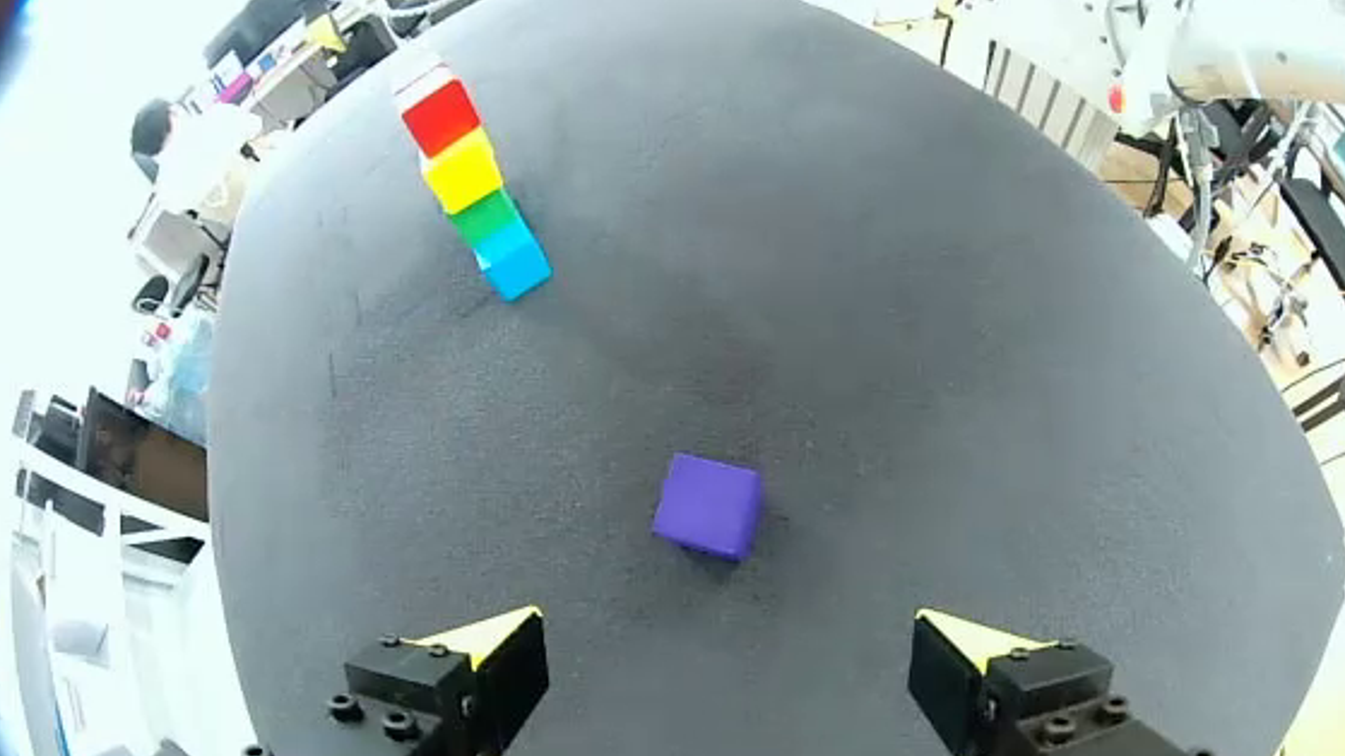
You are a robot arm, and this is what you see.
**Question:** Distance of the purple cube at pixel (708, 506) from the lens?
A: 3 inches
B: 2 inches
C: 7 inches
D: 5 inches
**Answer:** C

